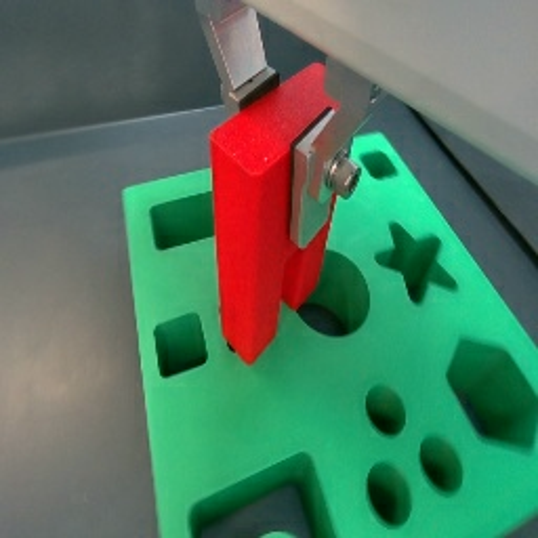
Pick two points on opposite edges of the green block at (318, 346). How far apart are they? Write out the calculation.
Actual span ≈ 23.1 cm
Endpoints: (141, 365), (519, 326)
Span in the image = √((519 − 141)² + (365 − 326)²) = 380 px
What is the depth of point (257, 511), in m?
0.19
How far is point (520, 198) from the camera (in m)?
0.34
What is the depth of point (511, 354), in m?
0.20
